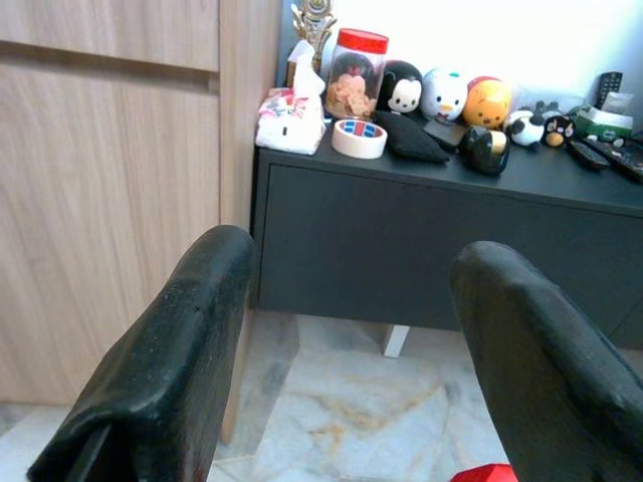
Operator: What's the distance from my viewpoint to the point at (168, 187)?
(A) 85.4 cm
(B) 25.4 cm
(C) 46.6 cm
Robot: C
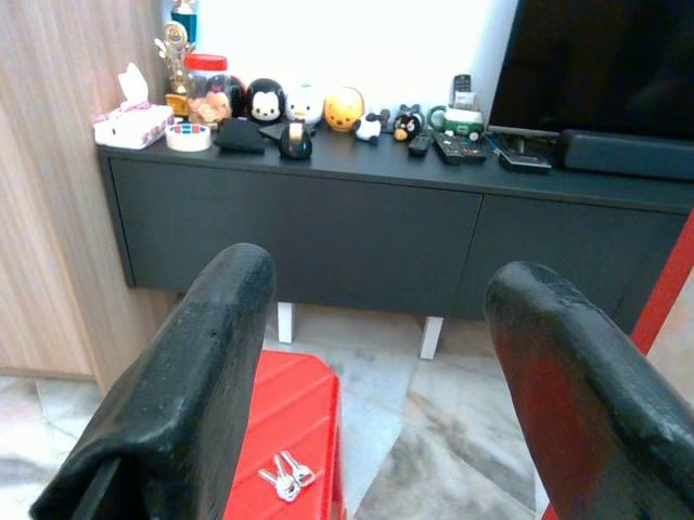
Operator: What's the distance from my viewpoint to the point at (510, 65)?
(A) 98.8 cm
(B) 35.9 cm
(C) 59.6 cm
(D) 21.6 cm
Robot: A
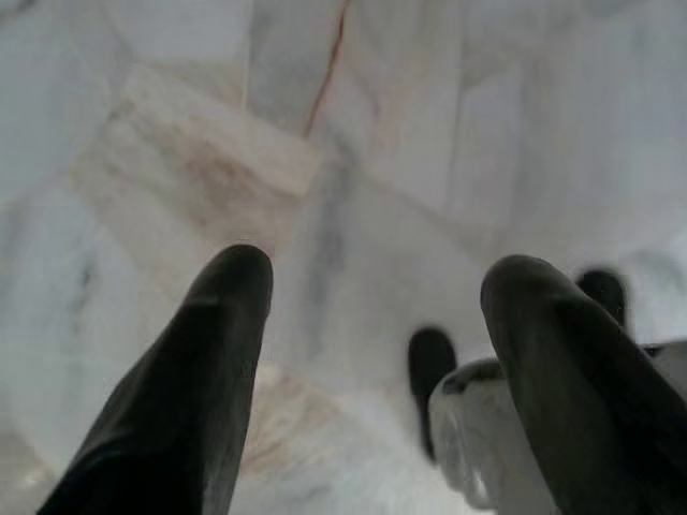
Operator: What's the distance from my viewpoint to the point at (85, 75)?
(A) 43.3 cm
(B) 67.4 cm
Robot: B
